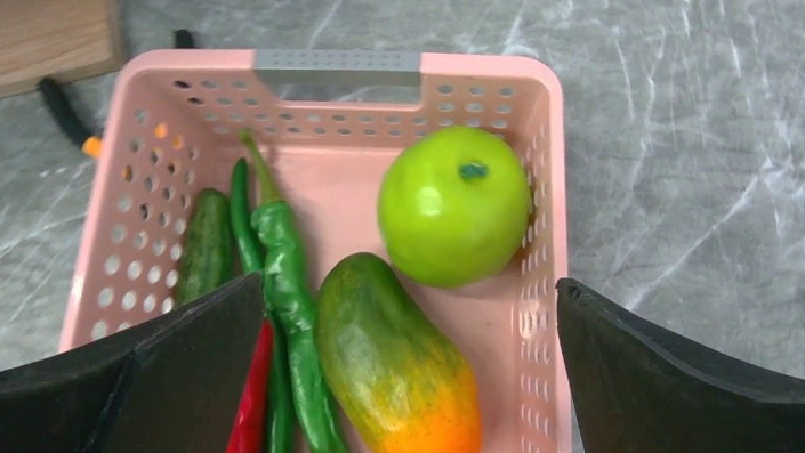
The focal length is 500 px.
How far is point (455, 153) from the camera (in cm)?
22.8
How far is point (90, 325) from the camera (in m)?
0.213
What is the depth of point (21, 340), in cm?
28.9
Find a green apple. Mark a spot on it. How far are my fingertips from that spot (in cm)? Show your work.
Where the fingertips would meet: at (406, 288), depth ~ 14.9 cm
Green apple: at (455, 193), depth ~ 22.3 cm
Ahead = object depth - fingertip depth = 22.3 - 14.9 = 7.4 cm
Right of the fingertips ~ 1.9 cm
Down from the fingertips ~ -3.3 cm
Distance = sqrt(ahead**2 + right**2 + down**2) = sqrt(7.4**2 + 1.9**2 + (-3.3)**2) = 8.3 cm
